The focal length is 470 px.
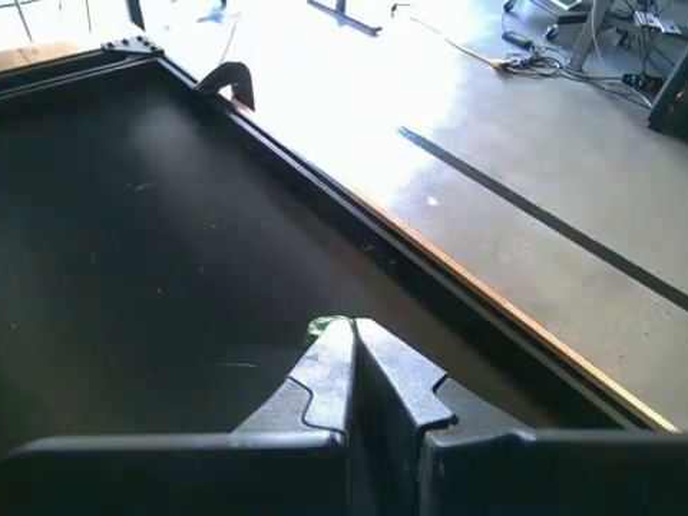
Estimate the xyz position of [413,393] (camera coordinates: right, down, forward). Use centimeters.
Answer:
(1.0, 2.0, 7.0)

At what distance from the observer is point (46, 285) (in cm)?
33.2

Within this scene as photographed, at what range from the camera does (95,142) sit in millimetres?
467

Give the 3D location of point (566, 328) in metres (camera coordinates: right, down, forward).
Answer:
(0.684, 0.219, 1.471)

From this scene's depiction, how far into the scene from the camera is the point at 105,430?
263 mm

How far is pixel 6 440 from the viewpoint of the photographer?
9.94 inches

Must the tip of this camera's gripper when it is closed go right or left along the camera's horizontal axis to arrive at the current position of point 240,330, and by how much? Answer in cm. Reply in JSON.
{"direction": "left", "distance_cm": 7.7}

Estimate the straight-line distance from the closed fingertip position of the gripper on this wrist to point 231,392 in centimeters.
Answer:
20.5

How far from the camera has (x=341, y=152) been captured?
2064mm

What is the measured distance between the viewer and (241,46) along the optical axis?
2.776 meters

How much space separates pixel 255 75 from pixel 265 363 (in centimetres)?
250.5

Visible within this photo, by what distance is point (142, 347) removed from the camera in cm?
30.4

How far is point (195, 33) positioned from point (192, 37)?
0.254ft

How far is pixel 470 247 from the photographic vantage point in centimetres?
169.6

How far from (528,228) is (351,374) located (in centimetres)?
185.0

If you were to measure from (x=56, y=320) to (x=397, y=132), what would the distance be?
2.053m

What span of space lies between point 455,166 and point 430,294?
70.72 inches

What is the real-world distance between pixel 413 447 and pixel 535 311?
1.569 meters

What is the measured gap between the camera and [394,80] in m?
2.596

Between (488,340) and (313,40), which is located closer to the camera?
(488,340)

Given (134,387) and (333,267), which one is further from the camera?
(333,267)

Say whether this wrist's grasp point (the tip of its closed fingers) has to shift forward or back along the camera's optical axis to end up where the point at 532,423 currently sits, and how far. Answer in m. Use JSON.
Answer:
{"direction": "forward", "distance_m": 0.185}

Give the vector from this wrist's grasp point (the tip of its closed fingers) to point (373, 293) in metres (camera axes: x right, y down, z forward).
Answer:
(0.018, 0.008, 0.247)

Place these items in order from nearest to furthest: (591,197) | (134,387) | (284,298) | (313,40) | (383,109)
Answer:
(134,387)
(284,298)
(591,197)
(383,109)
(313,40)

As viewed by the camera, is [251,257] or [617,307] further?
[617,307]

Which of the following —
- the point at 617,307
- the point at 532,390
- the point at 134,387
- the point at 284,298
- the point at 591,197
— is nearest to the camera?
the point at 134,387

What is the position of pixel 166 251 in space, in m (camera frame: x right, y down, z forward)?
(-0.143, -0.005, 0.368)
